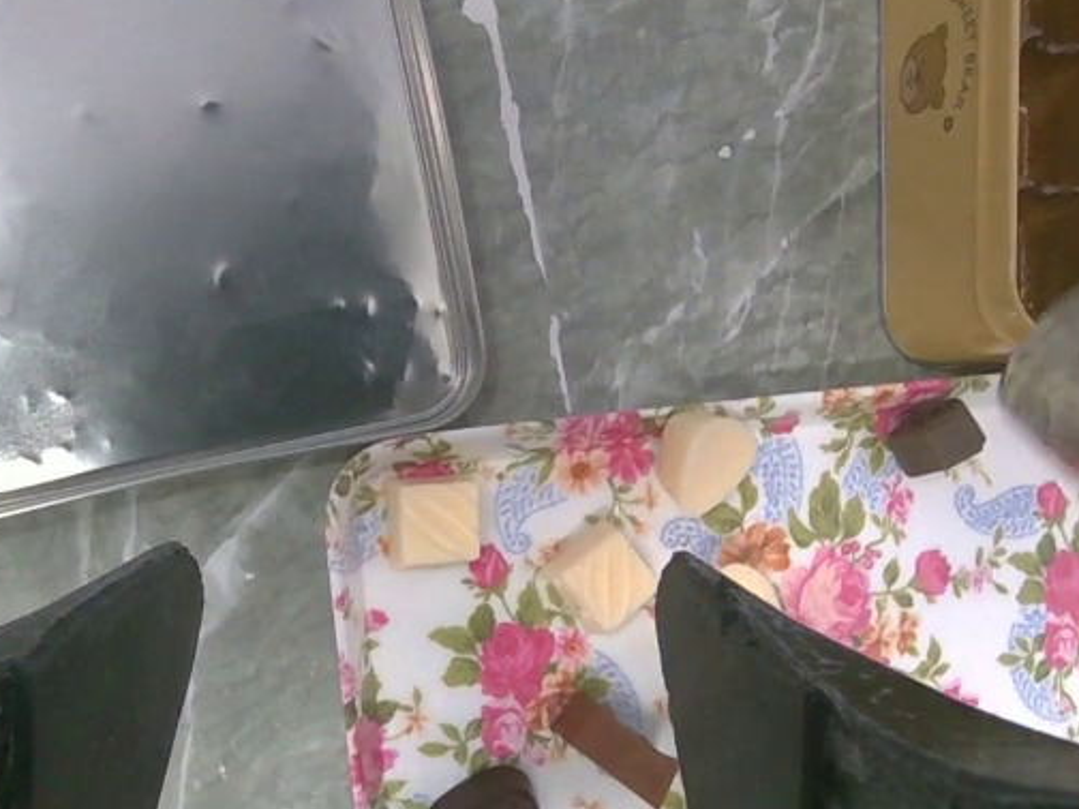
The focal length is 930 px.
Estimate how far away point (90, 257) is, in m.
0.261
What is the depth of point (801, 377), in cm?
30.7
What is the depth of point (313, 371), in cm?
27.3
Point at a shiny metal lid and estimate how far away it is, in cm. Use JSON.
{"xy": [93, 215], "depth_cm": 26.1}
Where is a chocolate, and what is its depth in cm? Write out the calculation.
Position in the image: (600, 574)
Endpoints: (569, 538), (631, 612)
Apparent size = √((631 − 569)² + (612 − 538)²) = 97 px
True size ≈ 2.8 cm
Distance from the camera = focal length × true size ÷ apparent size = 930 × 2.8 ÷ 97 = 26.8 cm
